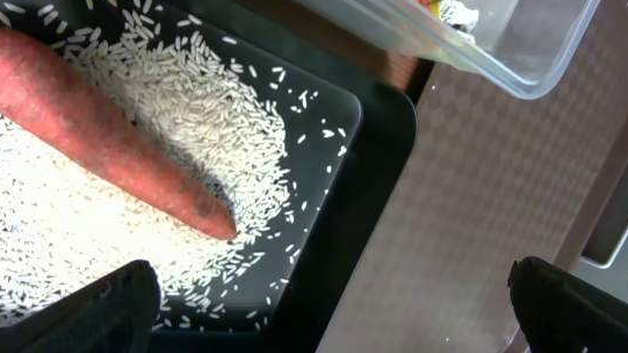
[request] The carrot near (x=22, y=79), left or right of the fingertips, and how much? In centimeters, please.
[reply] left by 10.4
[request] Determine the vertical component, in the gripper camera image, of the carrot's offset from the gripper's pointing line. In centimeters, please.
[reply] up by 3.7
